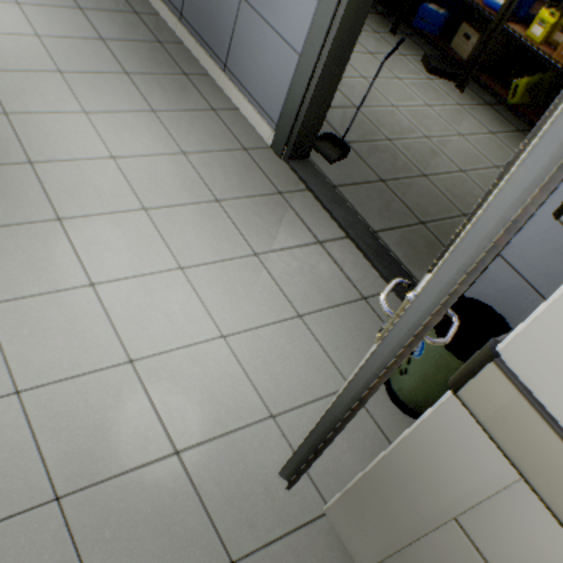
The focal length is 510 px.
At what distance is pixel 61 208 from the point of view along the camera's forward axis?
2862 mm

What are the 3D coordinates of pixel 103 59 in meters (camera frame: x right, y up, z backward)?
(-1.38, 1.65, -4.15)

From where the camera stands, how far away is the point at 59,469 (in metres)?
1.84

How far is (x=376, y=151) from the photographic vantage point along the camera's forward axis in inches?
180

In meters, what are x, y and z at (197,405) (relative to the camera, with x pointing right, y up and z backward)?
(-0.39, -0.57, -2.25)

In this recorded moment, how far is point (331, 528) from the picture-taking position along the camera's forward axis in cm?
204

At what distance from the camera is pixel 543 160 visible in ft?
3.61

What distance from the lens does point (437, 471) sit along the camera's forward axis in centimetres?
156

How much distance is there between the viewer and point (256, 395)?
240cm

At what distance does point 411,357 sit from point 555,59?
4.17 m

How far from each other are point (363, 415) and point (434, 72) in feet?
16.0

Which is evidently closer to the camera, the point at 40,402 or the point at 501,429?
the point at 501,429

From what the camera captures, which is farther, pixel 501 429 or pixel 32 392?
pixel 32 392

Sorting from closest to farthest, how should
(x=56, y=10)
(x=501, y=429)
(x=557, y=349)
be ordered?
1. (x=557, y=349)
2. (x=501, y=429)
3. (x=56, y=10)

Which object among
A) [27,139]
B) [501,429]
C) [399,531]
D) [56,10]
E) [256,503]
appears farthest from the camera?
[56,10]

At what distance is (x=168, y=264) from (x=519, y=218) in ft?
6.66

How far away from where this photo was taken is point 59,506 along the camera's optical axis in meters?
1.74

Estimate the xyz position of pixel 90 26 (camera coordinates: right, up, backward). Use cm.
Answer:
(-158, 203, -446)

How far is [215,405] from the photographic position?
7.49 ft

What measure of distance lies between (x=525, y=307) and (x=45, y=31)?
3.95m

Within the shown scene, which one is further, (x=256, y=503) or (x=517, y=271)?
(x=517, y=271)

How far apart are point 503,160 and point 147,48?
3.38 m

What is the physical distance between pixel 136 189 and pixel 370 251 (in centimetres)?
154
